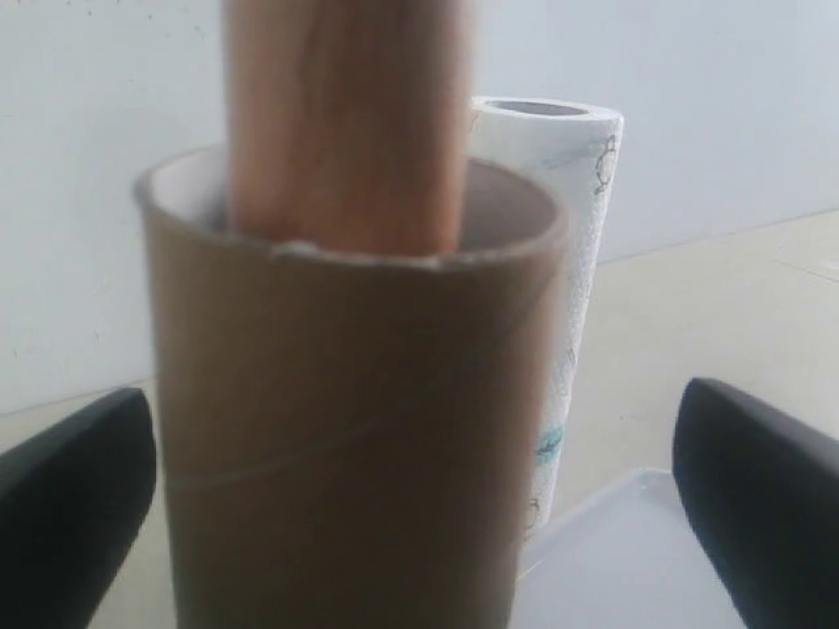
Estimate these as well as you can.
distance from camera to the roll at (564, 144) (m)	0.286
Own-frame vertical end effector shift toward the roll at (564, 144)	up
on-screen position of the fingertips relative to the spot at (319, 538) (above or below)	above
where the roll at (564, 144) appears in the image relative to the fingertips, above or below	above
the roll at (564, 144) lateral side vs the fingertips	right
